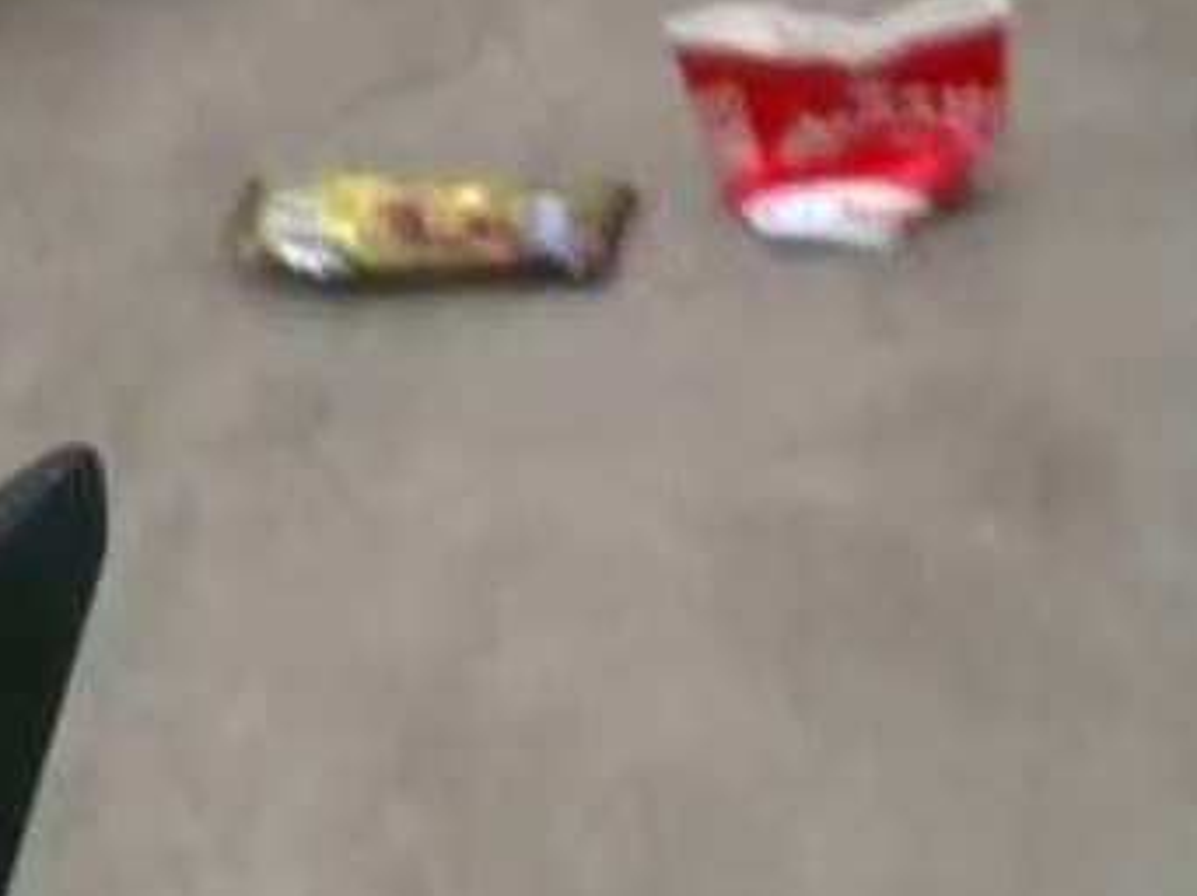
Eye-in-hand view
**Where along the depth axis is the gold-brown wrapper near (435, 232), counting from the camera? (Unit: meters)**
Maybe 0.858 meters.

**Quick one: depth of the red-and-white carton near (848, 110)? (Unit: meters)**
Somewhere near 0.809 meters.

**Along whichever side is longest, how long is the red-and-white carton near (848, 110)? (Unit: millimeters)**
That's around 147 millimeters.

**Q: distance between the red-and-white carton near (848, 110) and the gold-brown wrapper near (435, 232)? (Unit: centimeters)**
It's about 20.9 centimeters.

